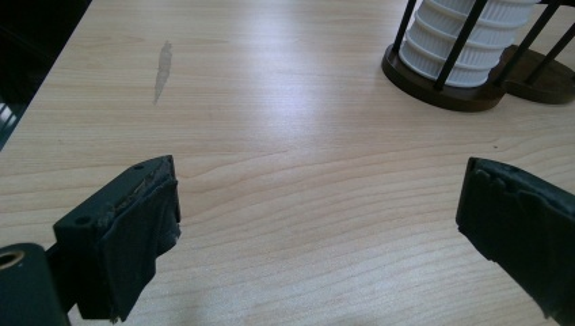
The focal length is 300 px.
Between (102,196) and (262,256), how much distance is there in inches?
3.09

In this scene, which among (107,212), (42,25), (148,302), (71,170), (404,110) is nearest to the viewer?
(107,212)

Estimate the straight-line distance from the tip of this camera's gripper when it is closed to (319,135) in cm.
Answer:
8.6

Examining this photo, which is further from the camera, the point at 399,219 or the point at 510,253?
the point at 399,219

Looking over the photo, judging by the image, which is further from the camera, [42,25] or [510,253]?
[42,25]

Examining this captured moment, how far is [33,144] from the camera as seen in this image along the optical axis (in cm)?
15.8

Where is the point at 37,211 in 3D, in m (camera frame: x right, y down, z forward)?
(-0.113, 0.022, 0.132)

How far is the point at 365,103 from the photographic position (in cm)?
22.7

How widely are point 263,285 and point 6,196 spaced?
126 millimetres

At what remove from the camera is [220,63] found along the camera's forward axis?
0.24 m

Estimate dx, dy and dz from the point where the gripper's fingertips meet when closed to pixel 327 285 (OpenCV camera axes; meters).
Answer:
(0.007, 0.050, 0.013)

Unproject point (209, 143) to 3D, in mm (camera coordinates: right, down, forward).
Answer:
(-47, -12, 176)

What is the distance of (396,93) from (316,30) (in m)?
0.12

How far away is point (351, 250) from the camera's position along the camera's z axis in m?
0.14

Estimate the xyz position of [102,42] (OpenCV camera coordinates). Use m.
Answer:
(-0.153, -0.099, 0.241)

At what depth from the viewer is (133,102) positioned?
0.19 m

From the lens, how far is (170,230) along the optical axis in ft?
0.28

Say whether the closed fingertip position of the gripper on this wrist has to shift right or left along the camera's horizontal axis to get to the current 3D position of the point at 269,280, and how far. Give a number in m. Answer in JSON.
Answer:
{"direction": "left", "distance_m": 0.018}

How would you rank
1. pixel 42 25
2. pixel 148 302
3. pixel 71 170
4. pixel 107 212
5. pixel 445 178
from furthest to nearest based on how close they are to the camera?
pixel 42 25
pixel 445 178
pixel 71 170
pixel 148 302
pixel 107 212

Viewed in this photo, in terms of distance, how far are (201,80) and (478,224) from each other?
198 mm

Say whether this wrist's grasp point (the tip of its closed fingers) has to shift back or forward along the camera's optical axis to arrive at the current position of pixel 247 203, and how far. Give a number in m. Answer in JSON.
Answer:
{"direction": "forward", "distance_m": 0.037}

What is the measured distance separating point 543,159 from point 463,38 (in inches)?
4.04

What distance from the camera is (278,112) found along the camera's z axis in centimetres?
20.6

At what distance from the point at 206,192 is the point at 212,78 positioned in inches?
4.34

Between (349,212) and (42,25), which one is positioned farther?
(42,25)

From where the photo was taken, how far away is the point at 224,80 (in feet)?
0.73

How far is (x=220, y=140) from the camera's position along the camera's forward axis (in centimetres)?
17.8
